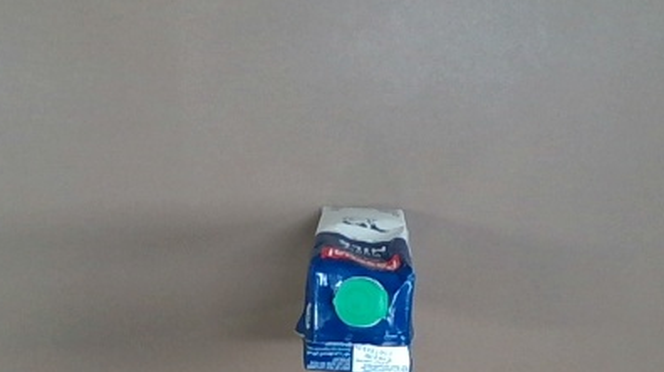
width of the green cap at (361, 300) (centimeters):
3
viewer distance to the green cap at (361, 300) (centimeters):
41
